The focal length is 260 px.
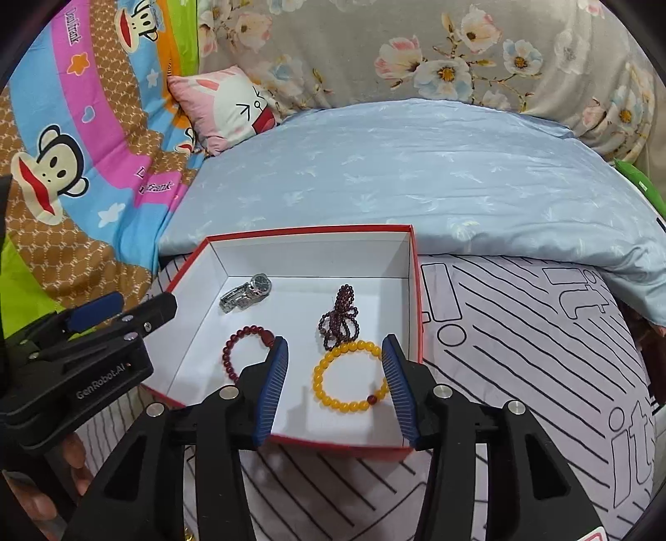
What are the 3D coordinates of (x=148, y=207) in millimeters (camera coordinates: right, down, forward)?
(-362, -141, 393)

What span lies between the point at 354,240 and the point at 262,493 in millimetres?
232

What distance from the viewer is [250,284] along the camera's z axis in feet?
0.902

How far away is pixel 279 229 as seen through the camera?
25.3cm

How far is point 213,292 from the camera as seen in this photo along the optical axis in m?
0.287

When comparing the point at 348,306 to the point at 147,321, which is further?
the point at 348,306

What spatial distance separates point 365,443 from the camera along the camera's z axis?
0.155 m

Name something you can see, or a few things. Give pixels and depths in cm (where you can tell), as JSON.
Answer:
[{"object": "striped sheet", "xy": [520, 333], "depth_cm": 18.7}, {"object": "dark purple bead strand", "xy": [339, 318]}, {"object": "yellow bead bracelet", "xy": [350, 377]}, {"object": "silver watch", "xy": [246, 294], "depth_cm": 27.3}, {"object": "dark red bead bracelet", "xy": [246, 346]}]

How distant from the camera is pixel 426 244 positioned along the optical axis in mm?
270

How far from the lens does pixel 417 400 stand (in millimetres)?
75

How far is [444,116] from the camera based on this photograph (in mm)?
640

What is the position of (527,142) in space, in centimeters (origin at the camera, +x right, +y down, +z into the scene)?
(53.7, -38.1, 48.9)

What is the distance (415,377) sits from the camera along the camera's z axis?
0.283ft

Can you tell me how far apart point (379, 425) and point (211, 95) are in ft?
3.032

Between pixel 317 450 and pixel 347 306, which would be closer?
pixel 317 450

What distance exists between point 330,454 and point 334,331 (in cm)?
10.6

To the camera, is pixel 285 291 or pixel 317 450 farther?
pixel 285 291

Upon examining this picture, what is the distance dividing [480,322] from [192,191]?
22.46 inches
